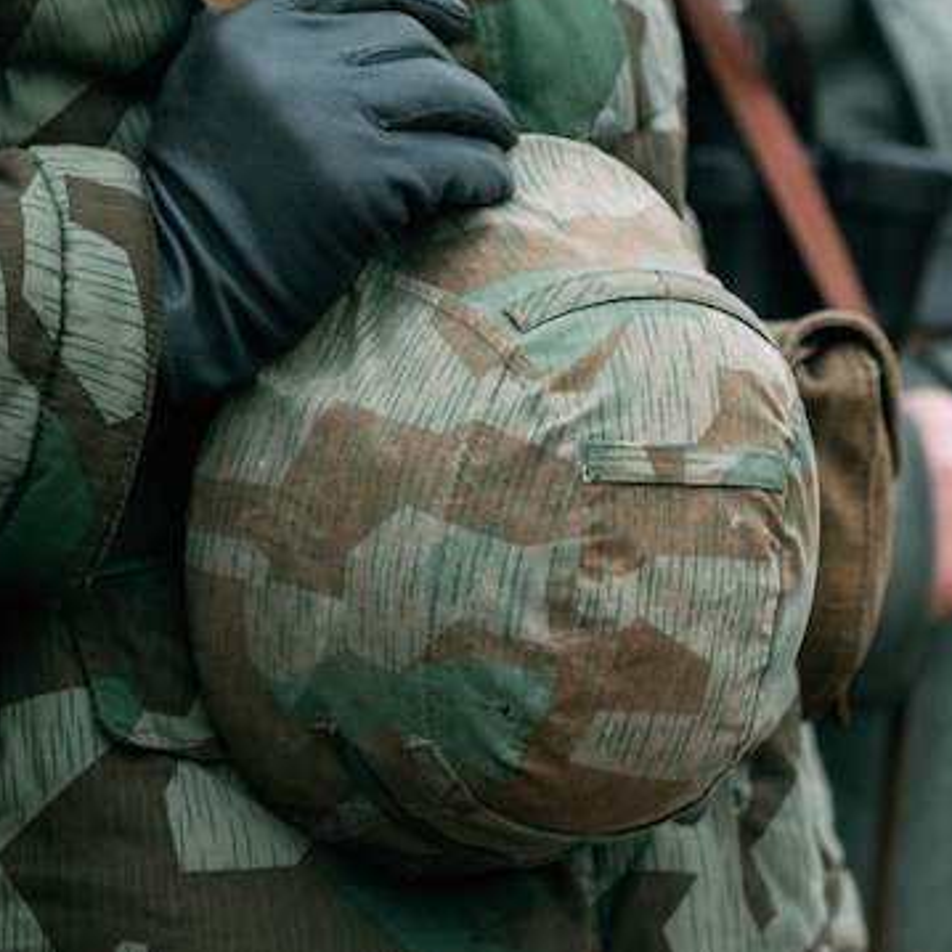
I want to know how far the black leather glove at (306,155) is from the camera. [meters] 1.320
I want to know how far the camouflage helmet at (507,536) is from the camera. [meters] 1.296
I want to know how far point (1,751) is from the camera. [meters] 1.357
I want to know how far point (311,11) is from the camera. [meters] 1.350
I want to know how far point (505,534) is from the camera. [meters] 1.296
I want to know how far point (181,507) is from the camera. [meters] 1.379
